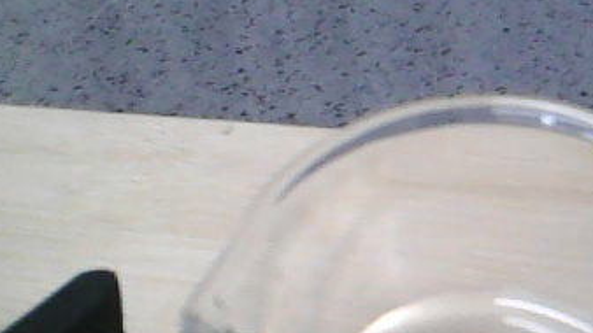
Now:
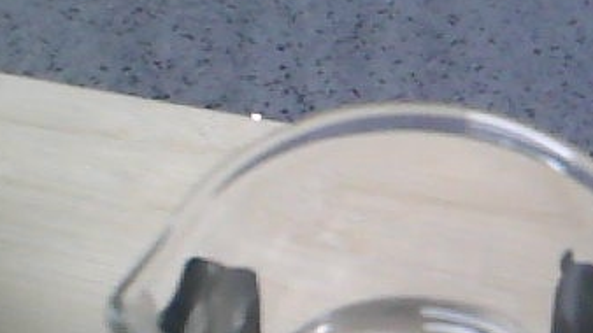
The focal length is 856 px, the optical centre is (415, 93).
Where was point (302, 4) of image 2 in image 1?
[261, 6]
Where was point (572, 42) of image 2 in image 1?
[542, 17]
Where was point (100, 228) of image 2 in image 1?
[41, 245]
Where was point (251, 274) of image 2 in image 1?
moved
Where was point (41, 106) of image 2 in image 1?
out of view
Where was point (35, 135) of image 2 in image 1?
out of view
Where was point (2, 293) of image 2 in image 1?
out of view
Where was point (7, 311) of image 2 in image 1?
out of view
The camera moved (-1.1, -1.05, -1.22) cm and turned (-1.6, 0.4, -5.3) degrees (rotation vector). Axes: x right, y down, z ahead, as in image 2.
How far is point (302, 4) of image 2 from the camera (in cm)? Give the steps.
In image 1: (261, 6)
Lens distortion: small
Without the rotation = (261, 6) rotated by (1.6, -0.4, 5.3) degrees = (264, -33)
Shift in x = 264 − 302 = -38 px
Pixels from centre = 264 − 415 = -151 px
Depth = (focal length × move right − pixels from centre × move ahead) / shift = (856 × (-1.1) − (-151) × (-1.22)) / (-38) = (-941.6 − 184.22) / (-38) = -1125.82 / (-38) = 29.6 cm
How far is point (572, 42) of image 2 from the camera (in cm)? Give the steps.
In image 1: (542, 17)
Lens distortion: small
Without the rotation = (542, 17) rotated by (1.6, -0.4, 5.3) degrees = (544, 5)
Shift in y = 5 − 42 = -37 px
Pixels from centre = 5 − 93 = -88 px
Depth = (focal length × move down − pixels from centre × move ahead) / shift = (856 × (-1.05) − (-88) × (-1.22)) / (-37) = (-898.8 − 107.36) / (-37) = -1006.16 / (-37) = 27.2 cm
